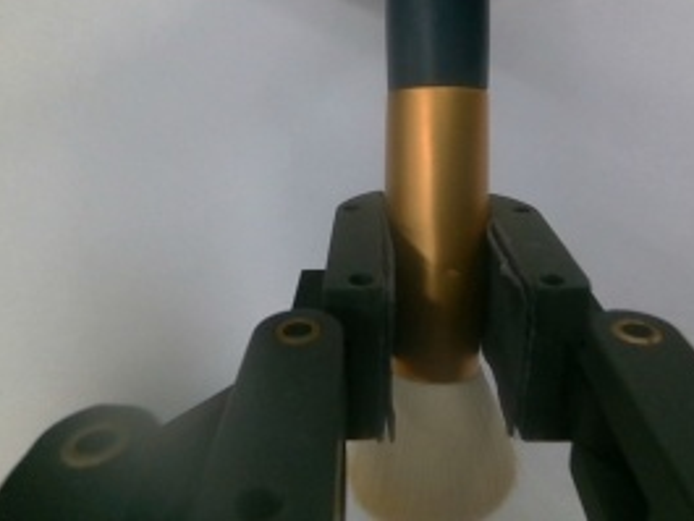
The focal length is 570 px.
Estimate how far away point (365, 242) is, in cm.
7.6
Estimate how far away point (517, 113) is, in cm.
21.0
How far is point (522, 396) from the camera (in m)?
0.070
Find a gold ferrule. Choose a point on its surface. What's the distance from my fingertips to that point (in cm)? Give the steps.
Where the fingertips would meet: at (426, 239), depth ≈ 11.2 cm
Gold ferrule: at (438, 202), depth ≈ 7.5 cm
Forward = object depth - fingertip depth = 7.5 - 11.2 = -3.7 cm
Right of the fingertips ≈ -0.1 cm
Down from the fingertips ≈ -0.7 cm
Total distance = sqrt(forward^2 + right^2 + down^2) = sqrt((-3.7)^2 + (-0.1)^2 + (-0.7)^2) = 3.8 cm
